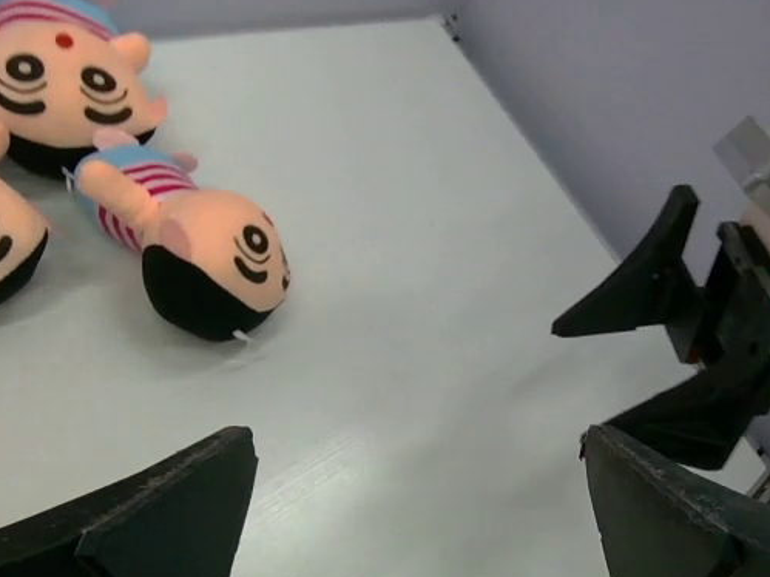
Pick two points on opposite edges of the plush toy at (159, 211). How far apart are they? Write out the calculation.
True size ≈ 16.1 cm
Edge pixels: (97, 149), (265, 317)
Size in the image = sqrt((265 - 97)^2 + (317 - 149)^2) = 238 px
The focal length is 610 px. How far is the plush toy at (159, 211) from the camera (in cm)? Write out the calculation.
Distance from the camera = focal length * true size / size in the image = 610 * 16.1 / 238 = 41.3 cm
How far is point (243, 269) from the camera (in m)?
0.399
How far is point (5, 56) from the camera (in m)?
0.404
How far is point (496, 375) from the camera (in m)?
0.580
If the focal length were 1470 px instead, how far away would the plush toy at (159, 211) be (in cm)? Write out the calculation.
Distance from the camera = focal length * true size / size in the image = 1470 * 16.1 / 238 = 99.4 cm
